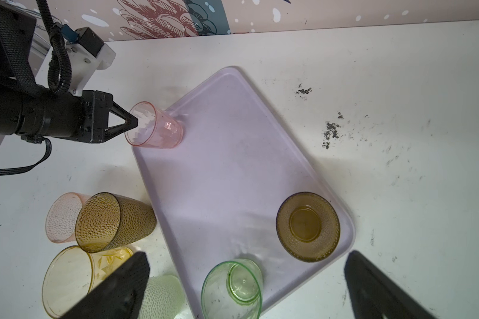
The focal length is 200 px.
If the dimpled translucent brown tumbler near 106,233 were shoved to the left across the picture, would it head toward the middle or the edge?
The edge
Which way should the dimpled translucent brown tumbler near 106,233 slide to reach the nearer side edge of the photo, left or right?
Left
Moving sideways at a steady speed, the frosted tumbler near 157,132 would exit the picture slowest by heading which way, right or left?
Right
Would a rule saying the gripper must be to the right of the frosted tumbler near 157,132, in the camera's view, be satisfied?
Yes
